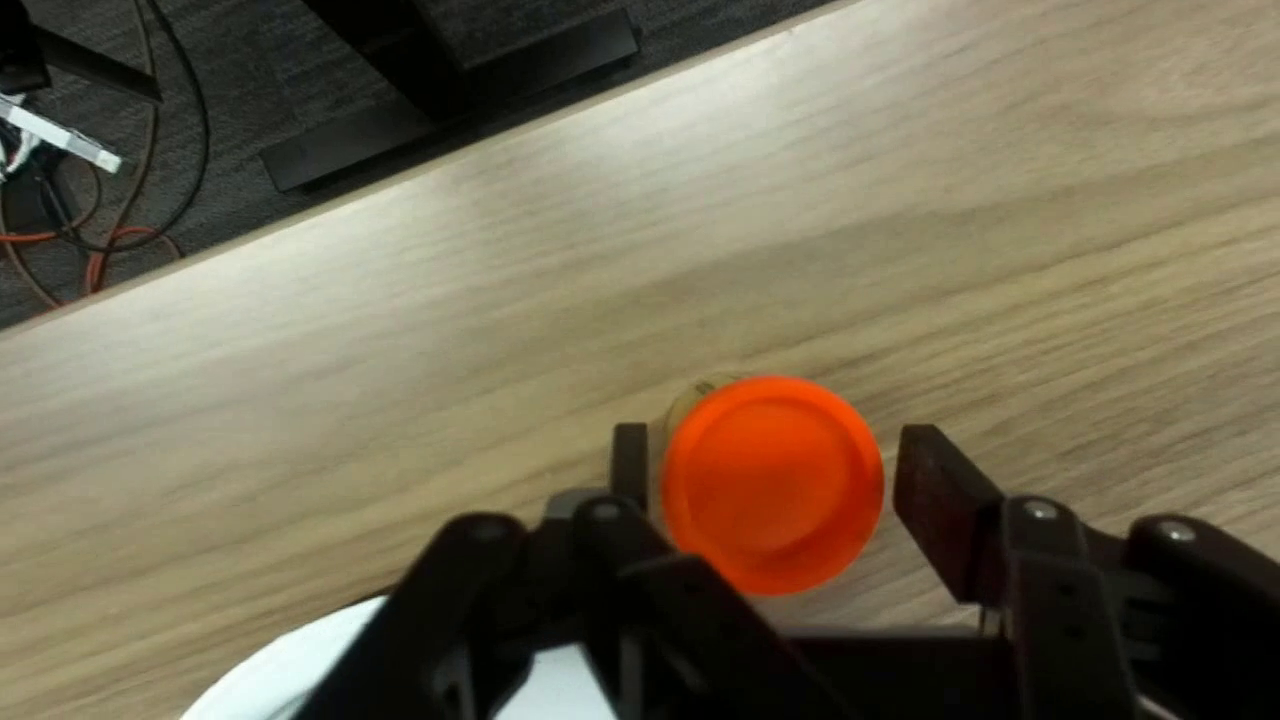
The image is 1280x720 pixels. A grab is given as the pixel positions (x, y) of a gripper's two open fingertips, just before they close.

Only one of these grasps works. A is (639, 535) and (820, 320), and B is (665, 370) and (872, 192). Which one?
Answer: A

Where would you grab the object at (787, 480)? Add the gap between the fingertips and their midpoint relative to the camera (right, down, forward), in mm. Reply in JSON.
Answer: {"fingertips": [[648, 534], [851, 365]], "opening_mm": 70, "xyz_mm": [28, 23, 194]}

